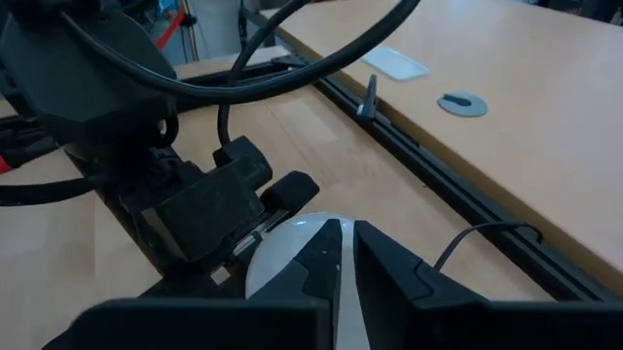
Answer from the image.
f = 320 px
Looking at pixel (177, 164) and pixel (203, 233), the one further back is pixel (177, 164).
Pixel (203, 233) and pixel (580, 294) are 28.4 cm apart.
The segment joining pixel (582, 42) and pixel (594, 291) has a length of 62.9 cm.
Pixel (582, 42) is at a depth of 63.9 cm.
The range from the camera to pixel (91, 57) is 13.7 cm.
